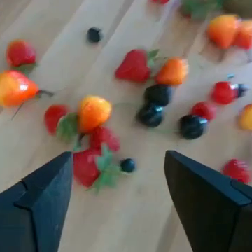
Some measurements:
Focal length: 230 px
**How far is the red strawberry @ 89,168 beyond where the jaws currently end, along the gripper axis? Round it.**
2 inches from the fingertips.

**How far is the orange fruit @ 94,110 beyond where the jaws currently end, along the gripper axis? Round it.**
4 inches from the fingertips.

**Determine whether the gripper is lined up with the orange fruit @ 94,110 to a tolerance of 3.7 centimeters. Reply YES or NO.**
YES

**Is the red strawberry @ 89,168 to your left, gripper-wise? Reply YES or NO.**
YES

